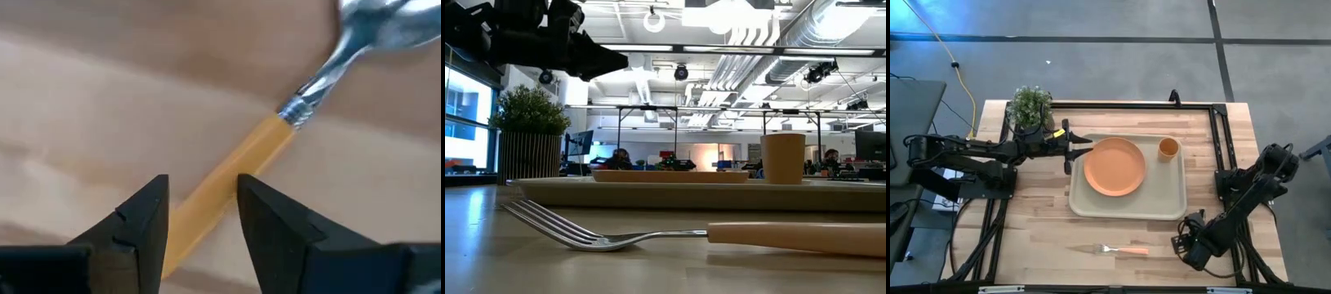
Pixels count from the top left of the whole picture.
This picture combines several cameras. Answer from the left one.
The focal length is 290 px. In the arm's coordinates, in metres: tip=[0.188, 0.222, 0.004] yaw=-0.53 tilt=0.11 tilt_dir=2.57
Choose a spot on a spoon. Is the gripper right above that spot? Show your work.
Spoon: pixel (394, 13)
Going straight down, the gripper lands at: (208, 168)
Gap right in the image ≈ 0.060 m
Gap up in the image ≈ 0.061 m
Image right, in the arm's axes = (cos(yaw), sin(yaw)) = (cos(-0.53), sin(-0.53)) = (0.863, -0.506)
Image up, in the arm's axes = (-sin(yaw), cos(yaw)) = (0.506, 0.863)
Move = gap right × image right + gap up × image up = 0.060 × (0.863, -0.506) + 0.061 × (0.506, 0.863) = (0.083, 0.022) m
Target = tip + move = (0.188, 0.222) + (0.083, 0.022) = (0.271, 0.244) m
Distance to move = √(0.083² + 0.022²) = 0.086 m
Lined up (within 0.02 m)? 0.086 ≥ 0.02, so no
